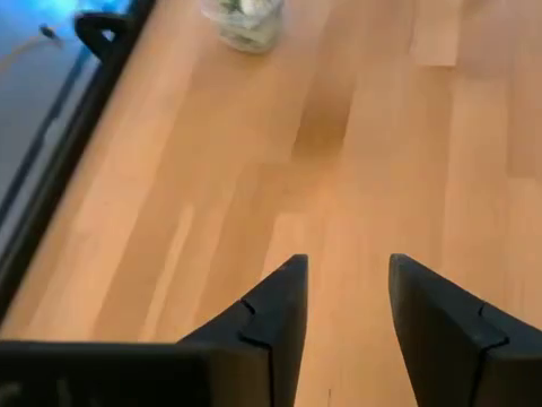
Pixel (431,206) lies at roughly 30.1 cm from the camera.
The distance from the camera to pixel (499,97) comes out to 31.9 cm.
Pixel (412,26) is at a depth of 37.8 cm.
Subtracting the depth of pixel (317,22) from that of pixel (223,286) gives -9.3 cm.
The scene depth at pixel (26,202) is 40.7 cm.
